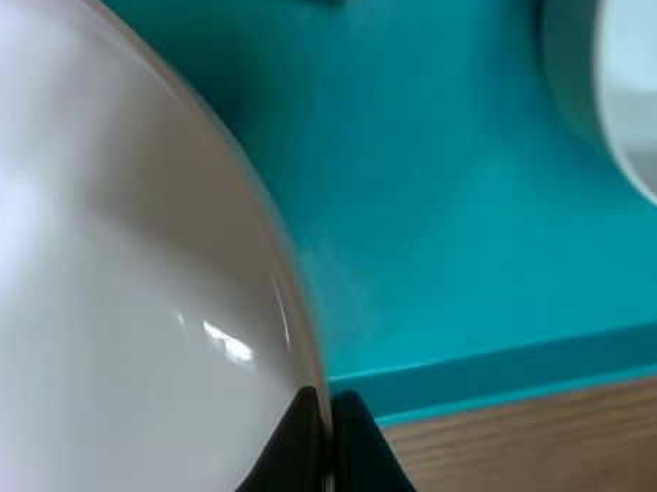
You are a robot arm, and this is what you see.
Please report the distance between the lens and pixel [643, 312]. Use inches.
7.8 in
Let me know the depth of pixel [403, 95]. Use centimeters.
15.1 cm
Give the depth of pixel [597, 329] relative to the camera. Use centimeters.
20.0 cm
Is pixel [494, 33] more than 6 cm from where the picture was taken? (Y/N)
Y
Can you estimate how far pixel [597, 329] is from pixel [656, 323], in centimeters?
2.7 cm
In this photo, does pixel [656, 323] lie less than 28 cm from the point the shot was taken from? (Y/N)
Y
